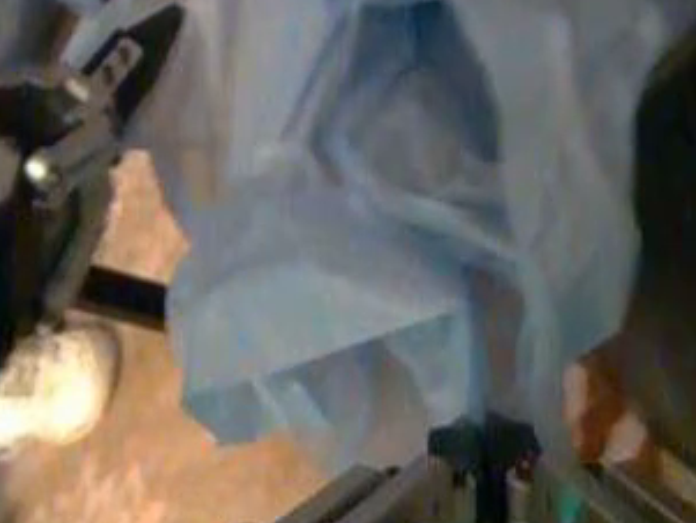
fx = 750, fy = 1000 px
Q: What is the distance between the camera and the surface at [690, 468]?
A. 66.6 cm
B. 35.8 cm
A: B
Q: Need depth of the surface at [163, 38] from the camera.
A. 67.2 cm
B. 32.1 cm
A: B
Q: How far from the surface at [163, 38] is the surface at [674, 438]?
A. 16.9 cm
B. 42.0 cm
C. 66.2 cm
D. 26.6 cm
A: D
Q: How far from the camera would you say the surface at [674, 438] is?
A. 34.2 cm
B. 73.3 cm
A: A
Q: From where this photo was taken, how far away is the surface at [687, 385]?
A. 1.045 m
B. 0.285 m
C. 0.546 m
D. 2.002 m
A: B
